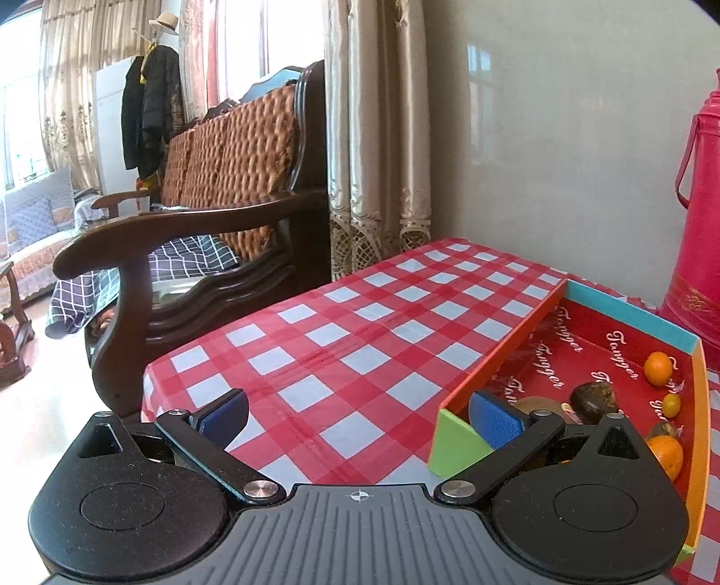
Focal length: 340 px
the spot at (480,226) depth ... 58.5cm
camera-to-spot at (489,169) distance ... 52.8cm
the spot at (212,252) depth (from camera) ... 87.4cm
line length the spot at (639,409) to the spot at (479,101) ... 53.6cm
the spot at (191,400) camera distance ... 24.2cm
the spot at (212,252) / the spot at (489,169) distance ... 73.5cm
